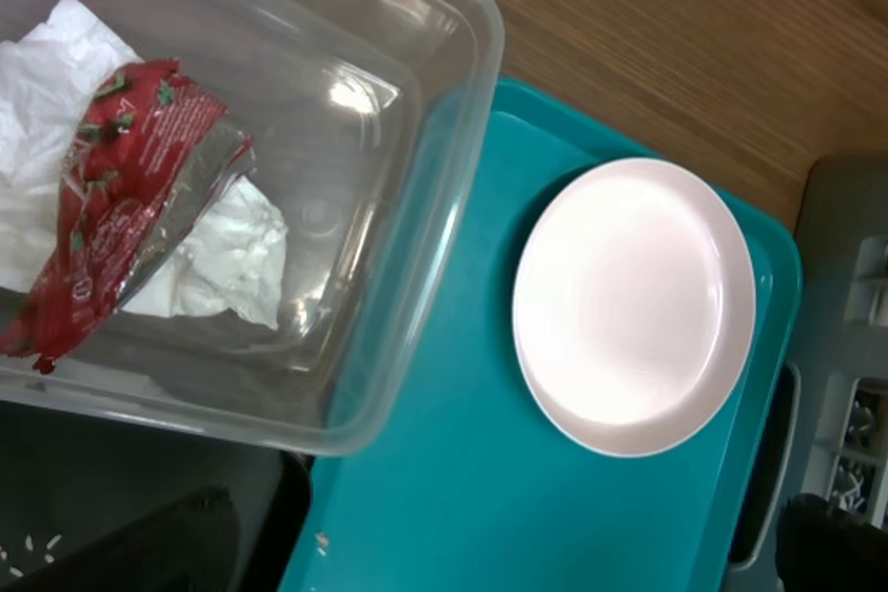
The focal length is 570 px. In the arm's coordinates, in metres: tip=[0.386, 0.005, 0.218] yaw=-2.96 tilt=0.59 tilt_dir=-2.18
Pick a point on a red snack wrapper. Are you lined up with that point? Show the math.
Red snack wrapper: pixel (117, 194)
Spot straight below the gripper: (362, 387)
Error right in the image ~ -0.081 m
Error up in the image ~ 0.070 m
Image right, in the arm's axes = (cos(yaw), sin(yaw)) = (cos(-2.96), sin(-2.96)) = (-0.984, -0.181)
Image up, in the arm's axes = (-sin(yaw), cos(yaw)) = (0.181, -0.984)
Move = error right * image right + error up * image up = -0.081 * (-0.984, -0.181) + 0.070 * (0.181, -0.984) = (0.092, -0.054) m
Target = tip + move = (0.386, 0.005) + (0.092, -0.054) = (0.478, -0.049) m
Length of the move = sqrt(0.092**2 + (-0.054)**2) = 0.107 m
Lined up (within 0.02 m)? 0.107 >= 0.02, so no
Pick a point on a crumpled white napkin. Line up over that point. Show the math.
Crumpled white napkin: pixel (232, 262)
Spot straight below the gripper: (362, 387)
Error right in the image ~ -0.044 m
Error up in the image ~ 0.048 m
Image right, in the arm's axes = (cos(yaw), sin(yaw)) = (cos(-2.96), sin(-2.96)) = (-0.984, -0.181)
Image up, in the arm's axes = (-sin(yaw), cos(yaw)) = (0.181, -0.984)
Move = error right * image right + error up * image up = -0.044 * (-0.984, -0.181) + 0.048 * (0.181, -0.984) = (0.052, -0.039) m
Target = tip + move = (0.386, 0.005) + (0.052, -0.039) = (0.438, -0.034) m
Length of the move = sqrt(0.052**2 + (-0.039)**2) = 0.065 m
Lined up to begin with (within 0.02 m)? 0.065 >= 0.02, so no
